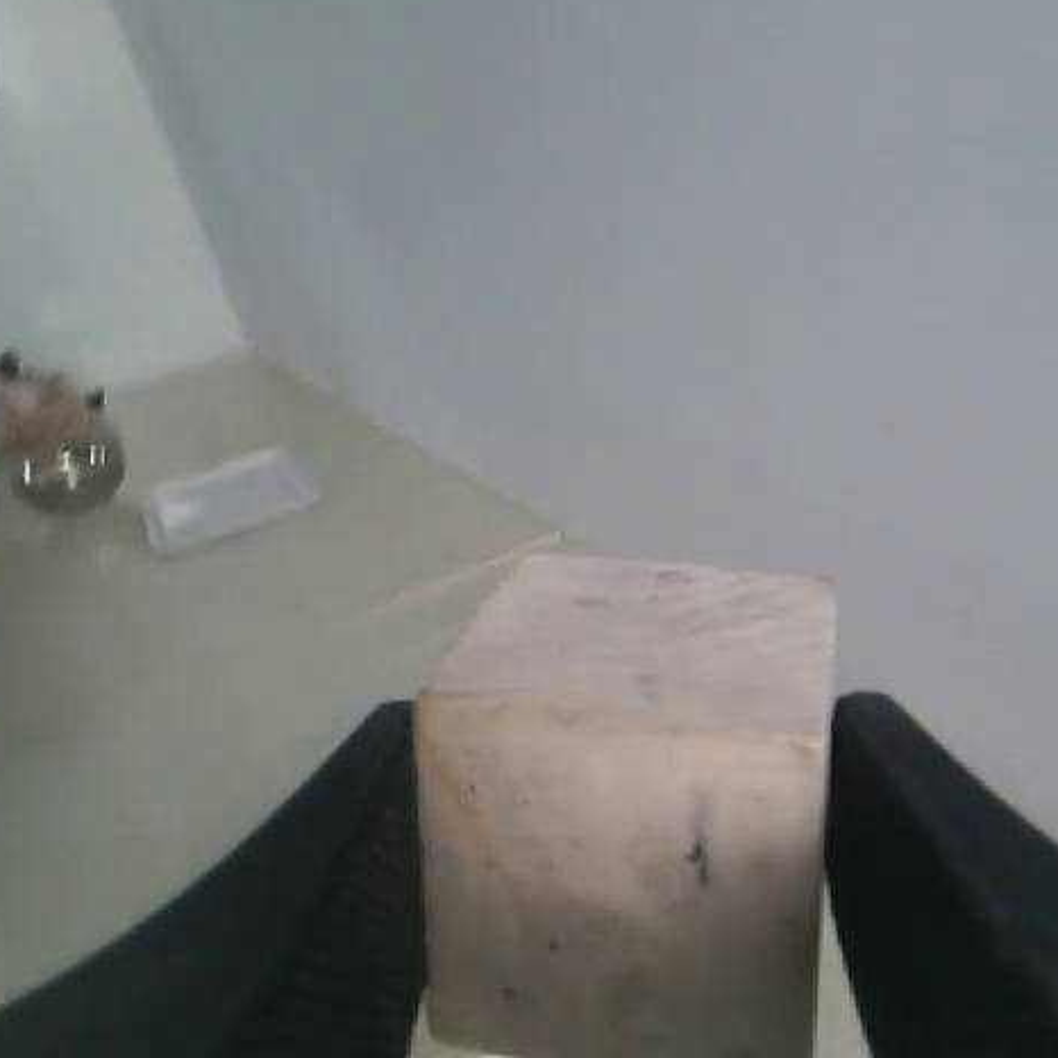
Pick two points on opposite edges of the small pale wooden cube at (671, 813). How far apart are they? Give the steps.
True span ≈ 3.7 cm
Edges: (421, 799), (822, 822)
Span in pixels = √((822 − 421)² + (822 − 799)²) = 402 px
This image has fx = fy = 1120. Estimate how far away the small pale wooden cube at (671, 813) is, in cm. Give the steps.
Depth = focal length × true span / span in pixels = 1120 × 3.7 / 402 = 10.3 cm
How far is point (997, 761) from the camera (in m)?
0.60
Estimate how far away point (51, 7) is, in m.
1.33
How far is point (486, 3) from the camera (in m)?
0.72
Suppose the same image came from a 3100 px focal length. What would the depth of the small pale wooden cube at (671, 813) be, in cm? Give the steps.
Depth = focal length × true span / span in pixels = 3100 × 3.7 / 402 = 28.5 cm
